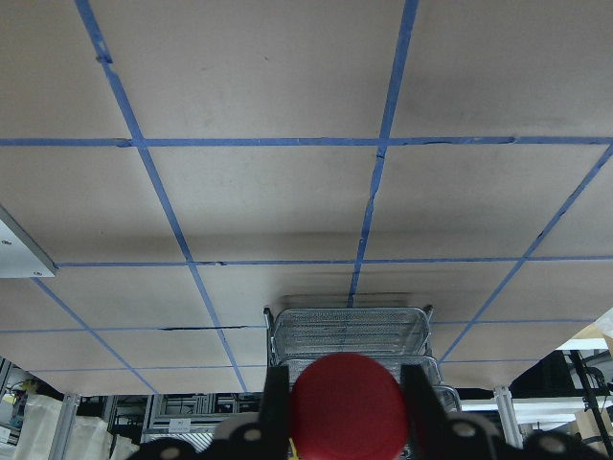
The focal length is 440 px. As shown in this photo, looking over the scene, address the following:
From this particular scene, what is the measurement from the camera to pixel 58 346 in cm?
89.0

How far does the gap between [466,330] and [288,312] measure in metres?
0.37

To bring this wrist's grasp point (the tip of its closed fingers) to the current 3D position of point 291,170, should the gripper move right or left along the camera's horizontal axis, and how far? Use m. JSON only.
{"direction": "left", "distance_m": 0.031}

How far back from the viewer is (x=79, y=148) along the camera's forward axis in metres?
0.44

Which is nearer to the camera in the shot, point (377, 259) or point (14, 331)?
point (377, 259)

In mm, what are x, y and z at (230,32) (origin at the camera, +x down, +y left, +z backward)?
(-153, 60, -341)

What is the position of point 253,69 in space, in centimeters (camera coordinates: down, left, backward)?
(-13.5, 4.6, -36.9)

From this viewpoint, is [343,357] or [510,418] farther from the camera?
[510,418]

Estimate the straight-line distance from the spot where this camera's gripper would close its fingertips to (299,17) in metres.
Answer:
0.28

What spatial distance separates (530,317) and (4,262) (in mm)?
857

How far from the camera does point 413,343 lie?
843 mm

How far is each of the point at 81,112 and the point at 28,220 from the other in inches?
8.40

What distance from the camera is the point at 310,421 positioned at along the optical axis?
133mm

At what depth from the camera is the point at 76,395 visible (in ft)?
3.97

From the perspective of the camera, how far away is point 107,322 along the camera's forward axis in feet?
2.61

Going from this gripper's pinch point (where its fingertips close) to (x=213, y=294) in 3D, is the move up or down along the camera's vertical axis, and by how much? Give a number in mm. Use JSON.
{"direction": "down", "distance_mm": 44}

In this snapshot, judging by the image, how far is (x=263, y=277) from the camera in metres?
0.67

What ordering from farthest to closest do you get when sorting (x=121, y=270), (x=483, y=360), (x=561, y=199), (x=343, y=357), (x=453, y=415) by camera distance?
(x=483, y=360)
(x=121, y=270)
(x=561, y=199)
(x=343, y=357)
(x=453, y=415)

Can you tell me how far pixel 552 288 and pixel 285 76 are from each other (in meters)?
0.59

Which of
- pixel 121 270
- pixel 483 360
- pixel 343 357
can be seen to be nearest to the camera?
pixel 343 357

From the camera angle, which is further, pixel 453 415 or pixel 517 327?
pixel 517 327

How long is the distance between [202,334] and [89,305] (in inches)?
8.46

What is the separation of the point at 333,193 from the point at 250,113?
143 mm

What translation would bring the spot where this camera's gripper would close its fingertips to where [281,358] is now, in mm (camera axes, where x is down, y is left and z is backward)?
(176, 64, -655)

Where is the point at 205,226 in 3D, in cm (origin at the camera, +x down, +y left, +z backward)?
(-0.7, 13.0, -55.6)

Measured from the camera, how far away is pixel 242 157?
1.491 feet

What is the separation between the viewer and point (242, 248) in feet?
1.97
